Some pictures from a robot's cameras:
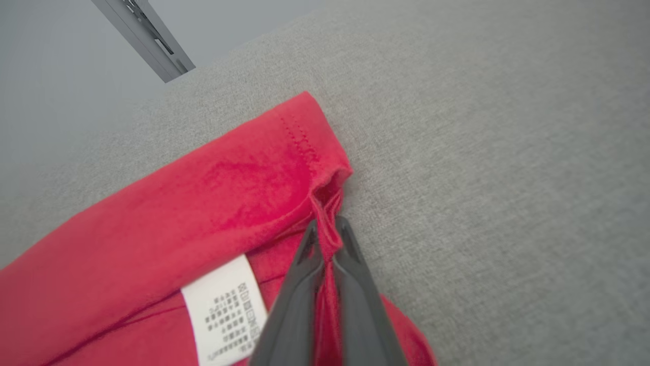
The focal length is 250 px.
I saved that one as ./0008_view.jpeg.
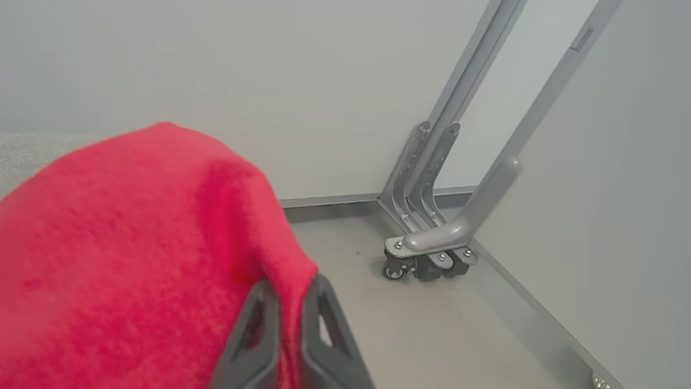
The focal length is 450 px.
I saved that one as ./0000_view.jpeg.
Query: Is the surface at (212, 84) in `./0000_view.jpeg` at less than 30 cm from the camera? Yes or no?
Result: no
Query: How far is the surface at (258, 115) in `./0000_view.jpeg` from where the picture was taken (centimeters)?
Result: 62 cm from the camera.
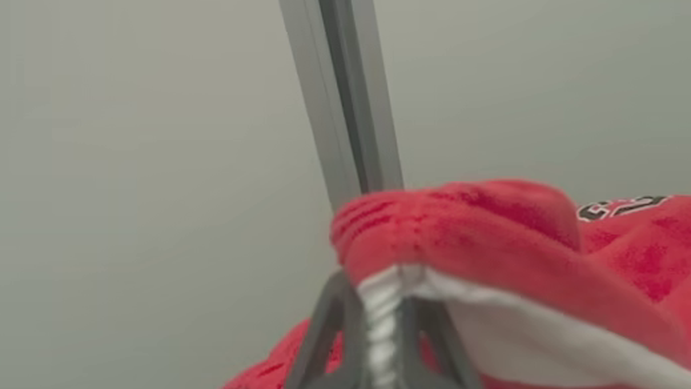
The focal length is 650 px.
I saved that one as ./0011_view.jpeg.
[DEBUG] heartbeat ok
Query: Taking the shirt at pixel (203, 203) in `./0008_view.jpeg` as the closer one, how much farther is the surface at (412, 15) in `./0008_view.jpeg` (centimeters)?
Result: Approximately 6 cm.
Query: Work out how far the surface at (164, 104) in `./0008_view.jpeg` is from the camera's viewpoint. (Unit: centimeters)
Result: The surface at (164, 104) in `./0008_view.jpeg` sits about 18 cm away.
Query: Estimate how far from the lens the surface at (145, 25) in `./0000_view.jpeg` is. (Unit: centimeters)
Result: Estimated at 48 cm.
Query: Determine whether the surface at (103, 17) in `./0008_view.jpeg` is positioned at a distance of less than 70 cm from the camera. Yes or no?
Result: yes
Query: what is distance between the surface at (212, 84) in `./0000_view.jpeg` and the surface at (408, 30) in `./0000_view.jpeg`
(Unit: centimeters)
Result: About 28 cm.
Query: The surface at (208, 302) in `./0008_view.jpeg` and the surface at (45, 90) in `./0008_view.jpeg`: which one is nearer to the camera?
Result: The surface at (208, 302) in `./0008_view.jpeg` sits closer.
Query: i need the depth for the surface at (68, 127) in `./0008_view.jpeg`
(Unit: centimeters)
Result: Looks like 50 cm.
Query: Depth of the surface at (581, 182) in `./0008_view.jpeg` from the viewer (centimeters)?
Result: The surface at (581, 182) in `./0008_view.jpeg` sits about 8 cm away.
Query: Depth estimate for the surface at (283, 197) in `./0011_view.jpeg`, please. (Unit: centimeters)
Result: The camera is 49 cm from the surface at (283, 197) in `./0011_view.jpeg`.
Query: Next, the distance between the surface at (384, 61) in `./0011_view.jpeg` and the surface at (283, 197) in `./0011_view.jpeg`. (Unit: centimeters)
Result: Best guess: 13 cm.
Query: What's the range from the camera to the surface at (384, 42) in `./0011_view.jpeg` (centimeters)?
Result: Roughly 50 cm.
